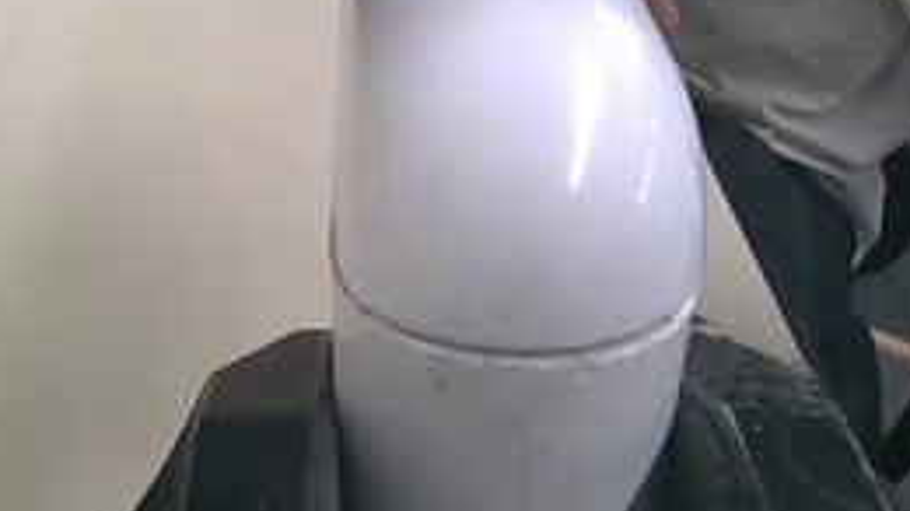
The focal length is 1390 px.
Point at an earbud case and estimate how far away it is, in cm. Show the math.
Location: (512, 330)
Edge pixels: (329, 256), (703, 278)
Apparent span = √((703 − 329)² + (278 − 256)²) = 375 px
Actual span ≈ 2.1 cm
Depth = focal length × actual span ÷ apparent span = 1390 × 2.1 ÷ 375 = 7.8 cm
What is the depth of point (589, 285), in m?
0.072
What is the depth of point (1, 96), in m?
0.378
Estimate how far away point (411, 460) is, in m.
0.078
